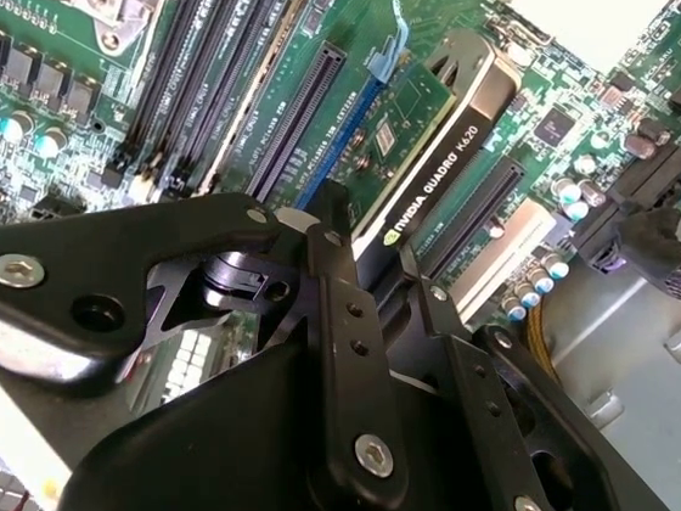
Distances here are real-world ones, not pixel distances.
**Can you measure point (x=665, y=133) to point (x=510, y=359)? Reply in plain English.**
~12.1 centimeters

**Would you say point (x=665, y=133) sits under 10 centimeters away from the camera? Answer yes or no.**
No

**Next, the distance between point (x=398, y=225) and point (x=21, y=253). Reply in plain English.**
About 8.3 centimeters apart.

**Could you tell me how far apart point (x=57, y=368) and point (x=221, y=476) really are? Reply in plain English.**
Best guess: 2.5 centimeters.

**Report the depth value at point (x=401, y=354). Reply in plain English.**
It's about 11.5 centimeters away.

